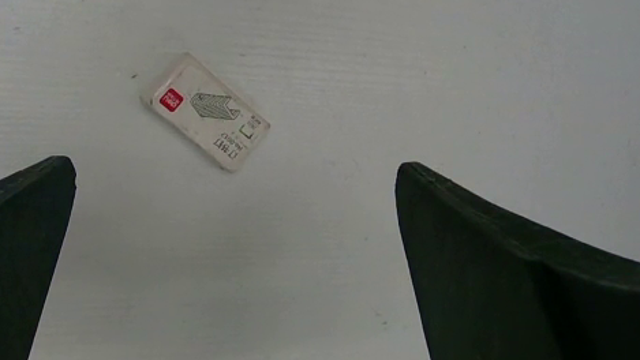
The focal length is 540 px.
In the photo, the staple box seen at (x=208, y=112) is found to the left of the gripper.
The axial distance from the jaws to the staple box is 7.2cm.
